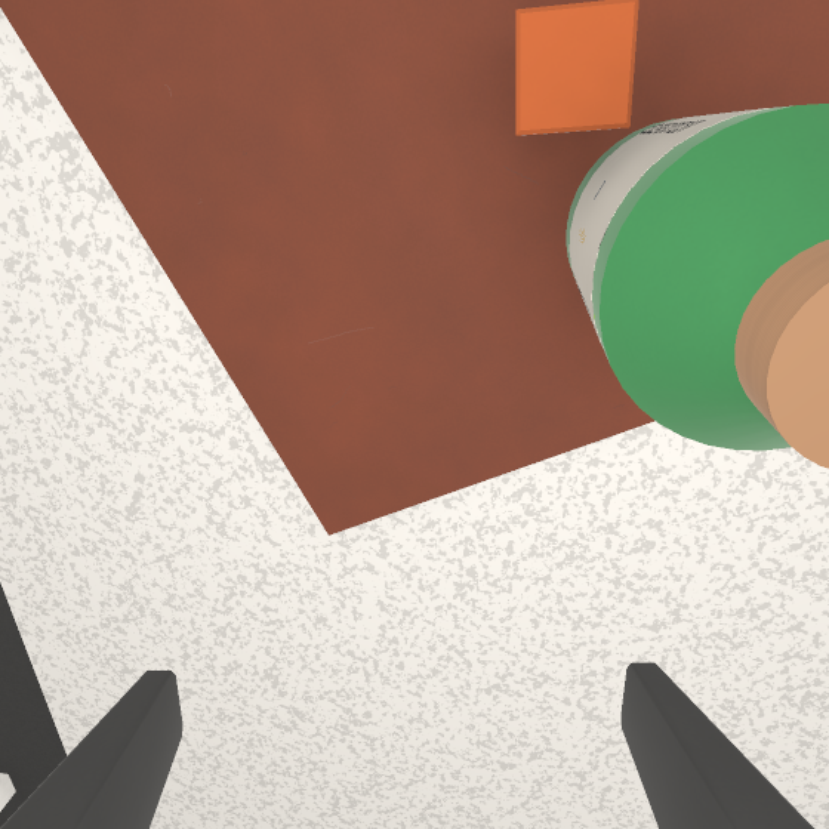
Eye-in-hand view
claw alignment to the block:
4.1 cm right, 12.7 cm up
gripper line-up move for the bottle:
4.8 cm right, 8.6 cm up
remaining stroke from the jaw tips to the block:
5.5 cm
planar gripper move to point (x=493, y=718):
4.2 cm right, 13.0 cm down
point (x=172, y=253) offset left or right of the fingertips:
8.1 cm left
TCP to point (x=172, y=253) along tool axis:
12.4 cm
